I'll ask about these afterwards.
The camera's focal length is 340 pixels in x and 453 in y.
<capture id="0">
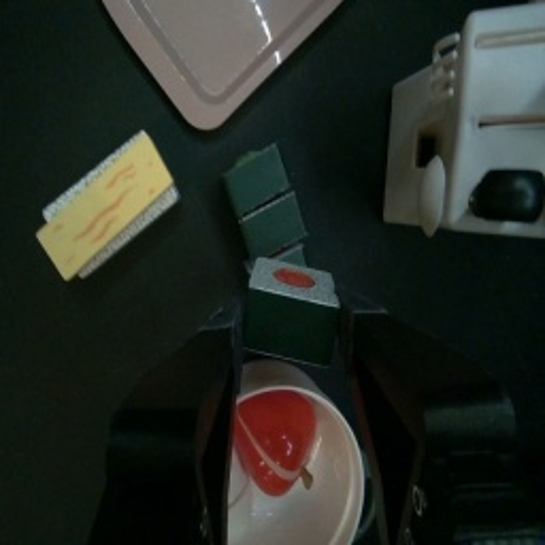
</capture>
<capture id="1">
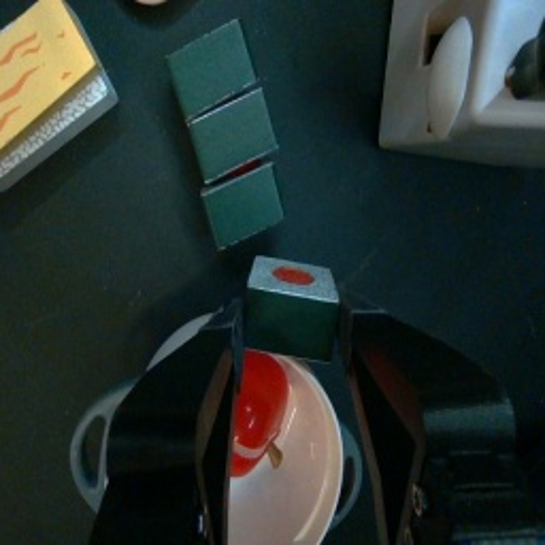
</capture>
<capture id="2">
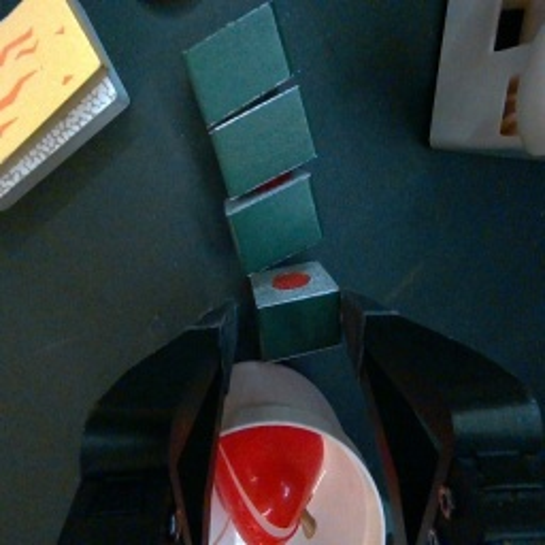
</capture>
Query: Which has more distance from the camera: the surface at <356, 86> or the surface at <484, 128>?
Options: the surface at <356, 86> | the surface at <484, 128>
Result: the surface at <356, 86>
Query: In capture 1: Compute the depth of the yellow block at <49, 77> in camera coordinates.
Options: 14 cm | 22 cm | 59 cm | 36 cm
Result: 14 cm
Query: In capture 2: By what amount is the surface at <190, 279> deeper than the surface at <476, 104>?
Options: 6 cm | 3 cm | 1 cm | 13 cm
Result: 3 cm
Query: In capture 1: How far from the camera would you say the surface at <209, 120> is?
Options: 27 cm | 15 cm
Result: 15 cm
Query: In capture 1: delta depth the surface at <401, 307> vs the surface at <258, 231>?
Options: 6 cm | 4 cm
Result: 6 cm
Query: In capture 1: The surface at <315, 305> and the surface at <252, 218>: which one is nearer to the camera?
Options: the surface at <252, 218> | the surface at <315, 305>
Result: the surface at <315, 305>
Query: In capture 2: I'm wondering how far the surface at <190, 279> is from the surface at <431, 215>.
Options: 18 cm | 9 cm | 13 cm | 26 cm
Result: 13 cm
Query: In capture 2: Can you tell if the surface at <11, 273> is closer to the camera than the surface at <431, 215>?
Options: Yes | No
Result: Yes
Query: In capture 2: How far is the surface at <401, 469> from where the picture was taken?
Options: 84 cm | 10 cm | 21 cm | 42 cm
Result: 10 cm
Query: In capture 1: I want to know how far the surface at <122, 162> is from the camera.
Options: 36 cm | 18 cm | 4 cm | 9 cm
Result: 18 cm
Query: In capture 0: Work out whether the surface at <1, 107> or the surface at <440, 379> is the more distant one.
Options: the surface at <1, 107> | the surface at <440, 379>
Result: the surface at <1, 107>
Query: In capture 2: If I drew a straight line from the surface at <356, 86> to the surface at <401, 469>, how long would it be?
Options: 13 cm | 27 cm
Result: 13 cm
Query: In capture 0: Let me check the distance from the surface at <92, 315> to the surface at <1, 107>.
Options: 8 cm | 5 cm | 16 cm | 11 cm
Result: 11 cm
